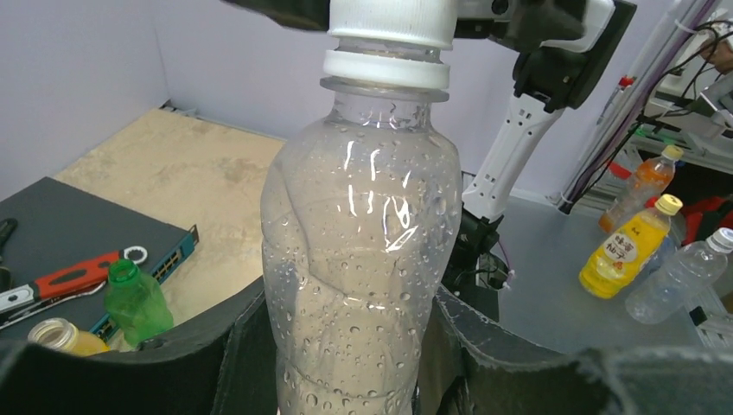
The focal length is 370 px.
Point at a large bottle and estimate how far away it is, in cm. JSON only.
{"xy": [691, 270], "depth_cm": 59.3}
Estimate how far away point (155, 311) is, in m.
0.466
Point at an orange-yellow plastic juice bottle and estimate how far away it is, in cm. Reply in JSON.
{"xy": [617, 261], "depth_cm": 65.3}
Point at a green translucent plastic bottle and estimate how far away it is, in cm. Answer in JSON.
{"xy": [136, 307], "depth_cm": 44.0}
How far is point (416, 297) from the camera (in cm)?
9.0
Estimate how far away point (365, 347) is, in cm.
8.8
